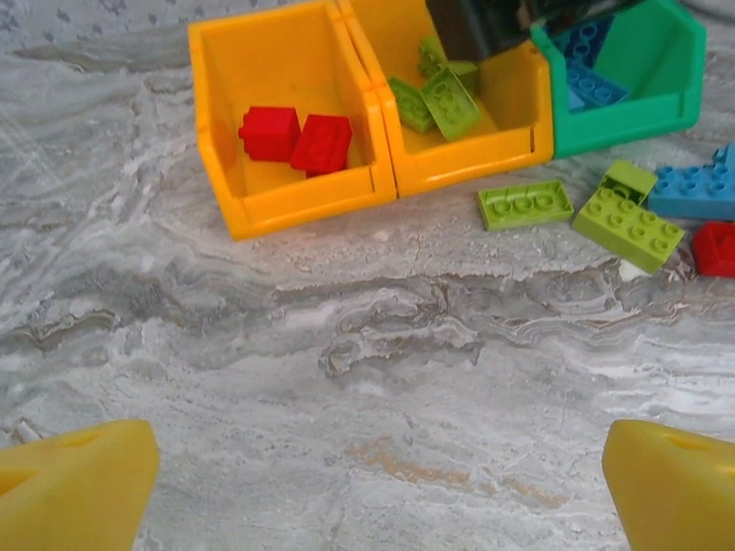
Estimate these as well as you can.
> Viewing this photo upside down, on which side of the red lego at column 269, row 131 does the lime green brick at column 628, row 230 appear: right or left?
Left
> Suppose the lime green brick at column 628, row 230 was accidentally set down in the red lego at column 269, row 131's spot. To return it, should it go left or right in this view?
Right
> Relative to the blue brick at column 697, row 192, is steering to the left a move away from or toward it?
Away from
> If the photo is rotated 90 degrees clockwise, which ends up farther right: the red lego at column 269, row 131 or the lime green brick at column 628, row 230?
The red lego
